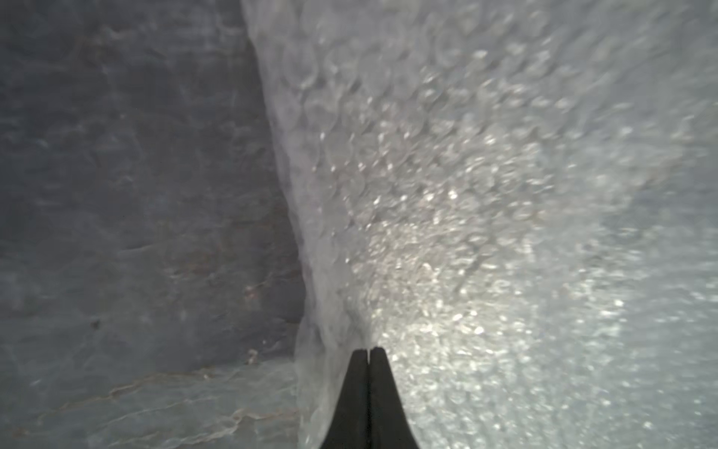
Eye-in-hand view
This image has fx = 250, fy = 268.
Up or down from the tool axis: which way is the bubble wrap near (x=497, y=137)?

Up.

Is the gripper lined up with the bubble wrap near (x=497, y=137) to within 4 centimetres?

No.

